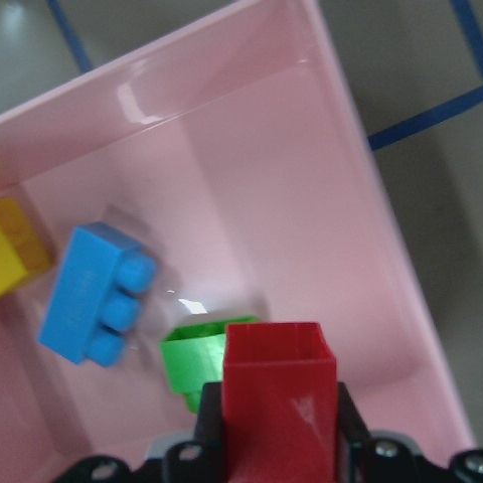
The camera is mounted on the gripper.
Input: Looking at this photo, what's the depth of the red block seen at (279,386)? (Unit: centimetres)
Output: roughly 12.6 cm
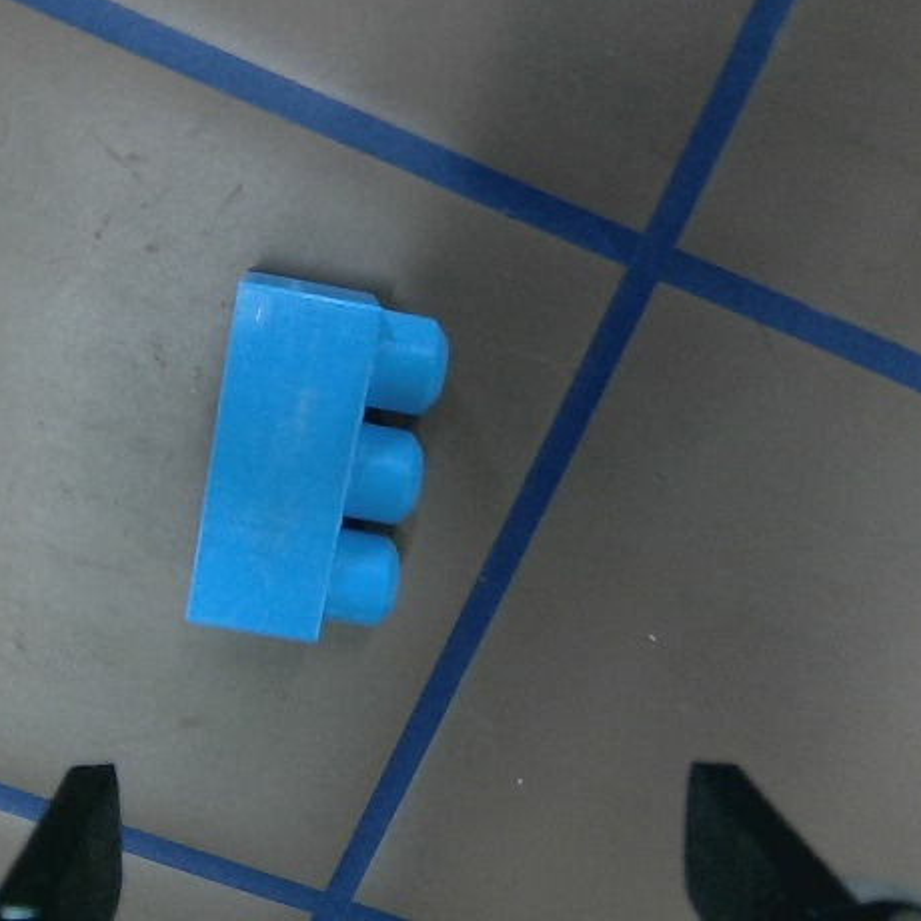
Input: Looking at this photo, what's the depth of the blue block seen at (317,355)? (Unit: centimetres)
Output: roughly 23.9 cm
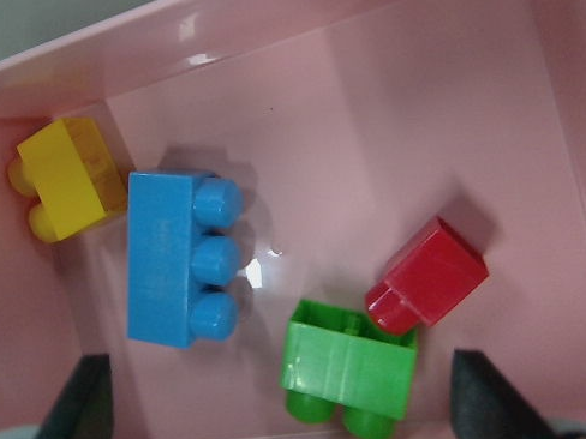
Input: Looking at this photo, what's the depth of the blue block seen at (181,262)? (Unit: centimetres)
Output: roughly 29.9 cm
